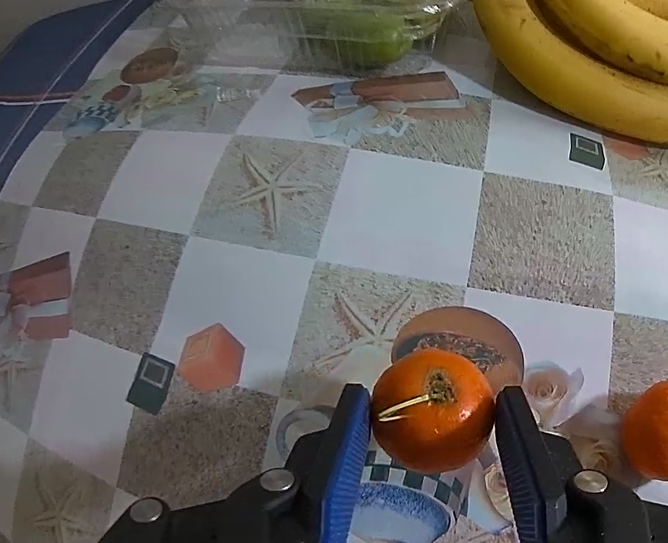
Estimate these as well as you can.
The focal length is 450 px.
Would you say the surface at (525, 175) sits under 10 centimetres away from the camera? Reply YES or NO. NO
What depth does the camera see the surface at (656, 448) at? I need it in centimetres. approximately 11.5 centimetres
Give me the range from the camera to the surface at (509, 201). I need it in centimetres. approximately 19.6 centimetres
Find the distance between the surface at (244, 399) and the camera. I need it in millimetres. approximately 177 millimetres
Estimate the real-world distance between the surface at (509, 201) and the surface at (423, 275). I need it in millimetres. approximately 56 millimetres
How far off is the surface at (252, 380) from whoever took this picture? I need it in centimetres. approximately 18.0 centimetres
